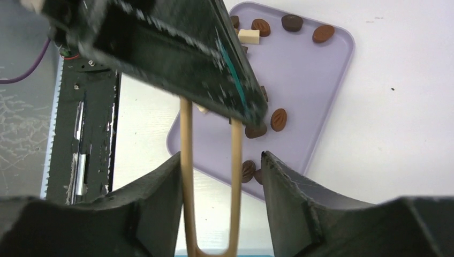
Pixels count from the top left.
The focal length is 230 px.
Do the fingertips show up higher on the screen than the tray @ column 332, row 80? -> No
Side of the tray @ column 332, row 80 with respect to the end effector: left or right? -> Right
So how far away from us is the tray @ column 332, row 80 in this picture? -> About 36.9 cm
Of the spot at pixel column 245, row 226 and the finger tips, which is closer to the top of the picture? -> The finger tips
